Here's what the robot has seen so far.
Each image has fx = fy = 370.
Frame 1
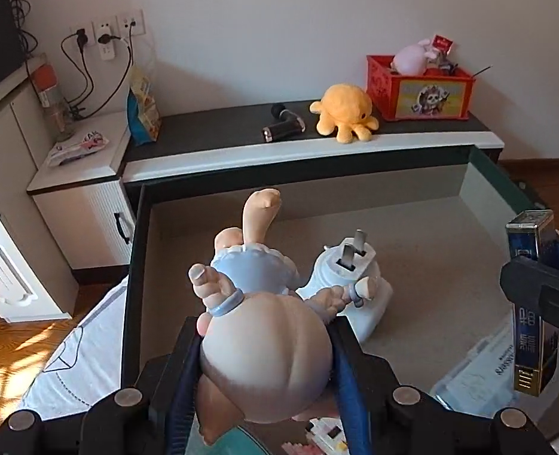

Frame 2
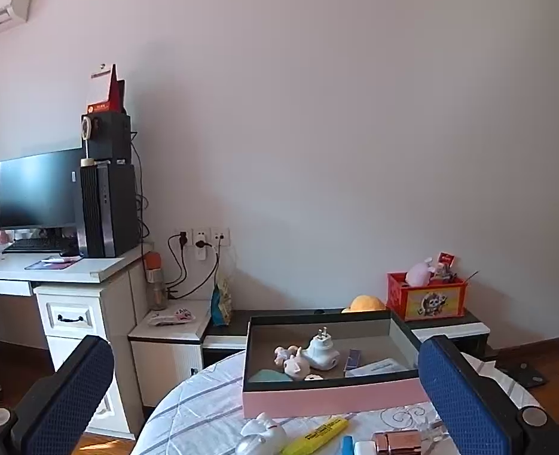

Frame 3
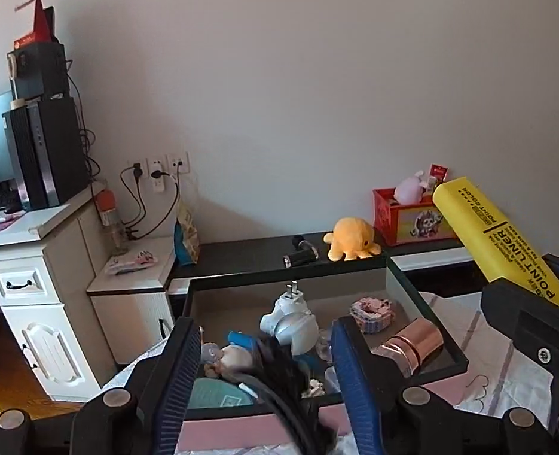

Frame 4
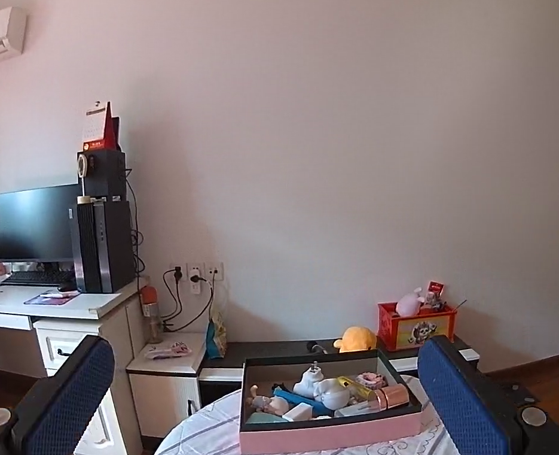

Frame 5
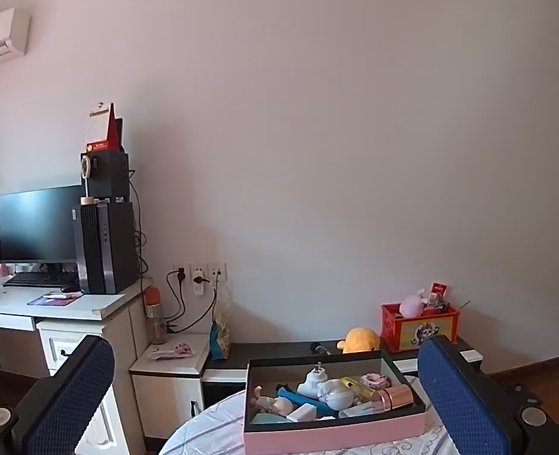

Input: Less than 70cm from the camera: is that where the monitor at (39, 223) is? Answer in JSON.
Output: {"answer": false}
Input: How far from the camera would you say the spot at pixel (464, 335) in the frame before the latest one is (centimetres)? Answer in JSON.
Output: {"answer_cm": 173.8}
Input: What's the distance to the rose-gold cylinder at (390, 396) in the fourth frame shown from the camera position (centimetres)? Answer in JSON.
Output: {"answer_cm": 50.1}
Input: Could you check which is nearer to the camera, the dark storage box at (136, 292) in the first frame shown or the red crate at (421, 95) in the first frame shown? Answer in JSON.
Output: {"answer": "dark storage box"}
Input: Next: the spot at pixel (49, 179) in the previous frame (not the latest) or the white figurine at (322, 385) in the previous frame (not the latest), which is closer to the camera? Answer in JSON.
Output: {"answer": "white figurine at (322, 385) in the previous frame (not the latest)"}
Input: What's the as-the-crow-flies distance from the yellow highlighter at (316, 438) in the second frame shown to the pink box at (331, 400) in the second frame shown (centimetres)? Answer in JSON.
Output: {"answer_cm": 7.1}
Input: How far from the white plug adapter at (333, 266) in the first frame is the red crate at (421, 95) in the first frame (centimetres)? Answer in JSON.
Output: {"answer_cm": 107.0}
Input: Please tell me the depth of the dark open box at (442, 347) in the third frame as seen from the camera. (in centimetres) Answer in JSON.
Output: {"answer_cm": 31.7}
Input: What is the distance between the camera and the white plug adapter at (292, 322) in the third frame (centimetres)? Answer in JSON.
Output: {"answer_cm": 35.8}
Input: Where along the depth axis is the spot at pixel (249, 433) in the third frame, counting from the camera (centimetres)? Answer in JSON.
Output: {"answer_cm": 28.9}
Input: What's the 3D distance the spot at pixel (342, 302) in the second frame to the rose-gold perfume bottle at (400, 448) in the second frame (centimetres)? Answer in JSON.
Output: {"answer_cm": 137.8}
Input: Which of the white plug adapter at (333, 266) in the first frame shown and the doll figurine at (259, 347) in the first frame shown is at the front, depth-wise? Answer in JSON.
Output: {"answer": "doll figurine"}
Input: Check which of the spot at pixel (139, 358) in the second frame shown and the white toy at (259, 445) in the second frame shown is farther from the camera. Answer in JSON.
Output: {"answer": "spot at pixel (139, 358) in the second frame shown"}
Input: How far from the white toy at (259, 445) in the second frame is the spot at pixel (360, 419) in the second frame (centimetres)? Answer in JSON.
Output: {"answer_cm": 16.3}
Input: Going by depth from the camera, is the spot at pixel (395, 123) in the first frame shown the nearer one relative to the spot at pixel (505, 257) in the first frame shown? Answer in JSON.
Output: {"answer": false}
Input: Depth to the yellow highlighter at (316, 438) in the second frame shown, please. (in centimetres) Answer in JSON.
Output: {"answer_cm": 39.4}
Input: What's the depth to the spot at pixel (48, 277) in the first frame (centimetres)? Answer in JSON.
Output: {"answer_cm": 96.3}
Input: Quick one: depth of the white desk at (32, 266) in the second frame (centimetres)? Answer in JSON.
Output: {"answer_cm": 121.2}
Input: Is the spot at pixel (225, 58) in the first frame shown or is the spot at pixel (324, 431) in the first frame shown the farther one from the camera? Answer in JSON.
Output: {"answer": "spot at pixel (225, 58) in the first frame shown"}
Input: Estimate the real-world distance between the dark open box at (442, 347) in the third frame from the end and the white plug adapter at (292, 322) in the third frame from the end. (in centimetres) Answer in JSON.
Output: {"answer_cm": 15.1}
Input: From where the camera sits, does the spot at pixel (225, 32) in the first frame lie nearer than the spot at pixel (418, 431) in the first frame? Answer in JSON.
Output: {"answer": false}
